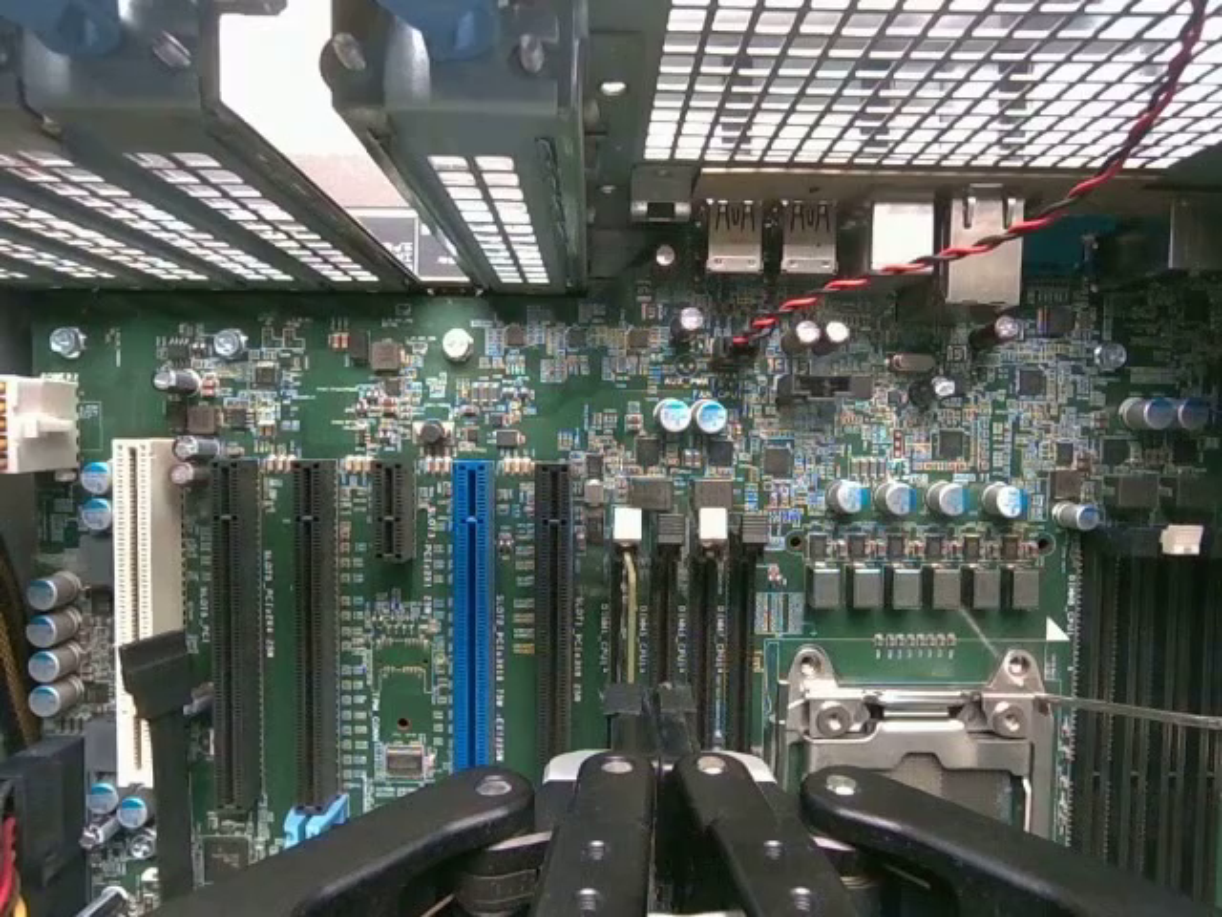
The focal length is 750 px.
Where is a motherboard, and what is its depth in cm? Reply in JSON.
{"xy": [422, 520], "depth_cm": 19.9}
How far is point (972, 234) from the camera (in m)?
0.17
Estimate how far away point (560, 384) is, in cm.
19.8
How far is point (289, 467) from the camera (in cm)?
19.7
